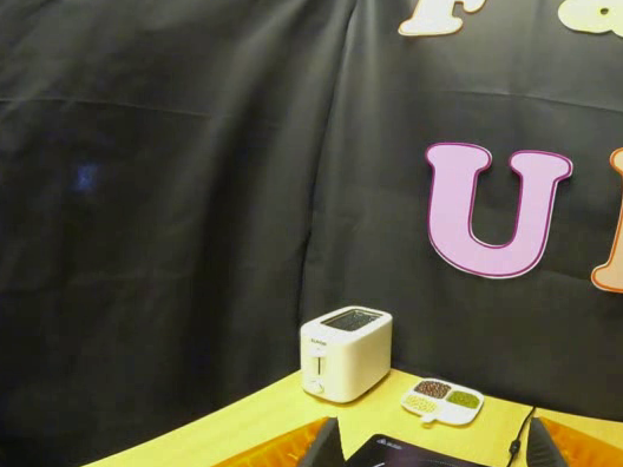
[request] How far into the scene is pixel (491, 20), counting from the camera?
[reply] 0.700 meters.
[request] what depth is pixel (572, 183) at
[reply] 0.567 meters.
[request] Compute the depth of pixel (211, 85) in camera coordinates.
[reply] 0.786 meters.
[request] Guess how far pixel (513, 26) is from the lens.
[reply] 0.660 meters.
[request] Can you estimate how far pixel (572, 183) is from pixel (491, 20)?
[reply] 0.509 meters.
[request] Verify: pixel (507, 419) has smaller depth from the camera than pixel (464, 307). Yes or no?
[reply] Yes.
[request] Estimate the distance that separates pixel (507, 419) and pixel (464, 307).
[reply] 0.284 meters.
